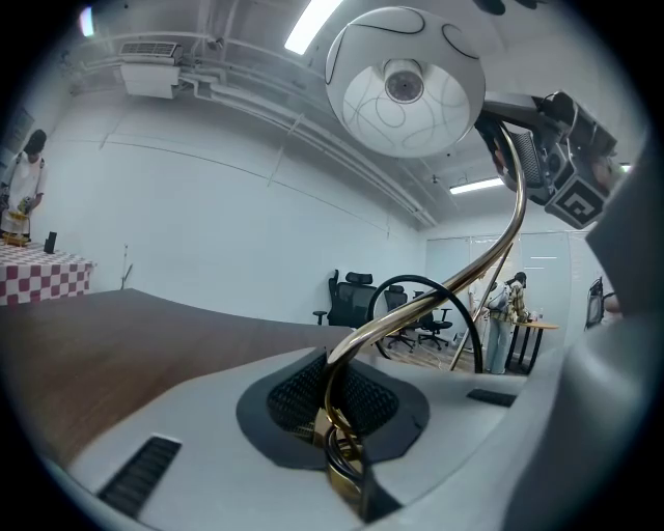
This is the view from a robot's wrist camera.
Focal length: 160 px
depth to the spot at (399, 196) (metres): 2.53
the spot at (222, 214) distance to camera (metres): 1.45
camera depth of the spot at (286, 282) (metres): 1.90
the spot at (370, 176) z-depth (metres): 2.15
